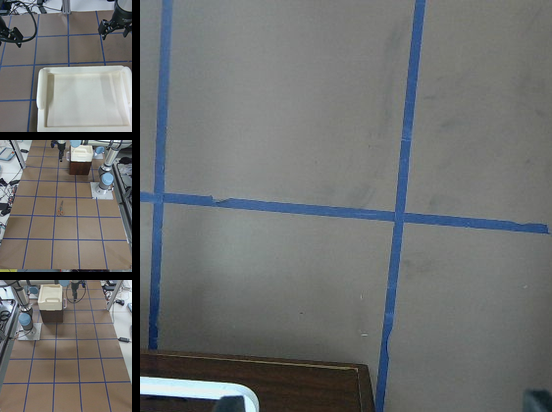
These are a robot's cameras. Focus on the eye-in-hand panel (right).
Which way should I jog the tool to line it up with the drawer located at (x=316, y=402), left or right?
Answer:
left
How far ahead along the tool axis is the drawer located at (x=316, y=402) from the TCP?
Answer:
about 8.8 in
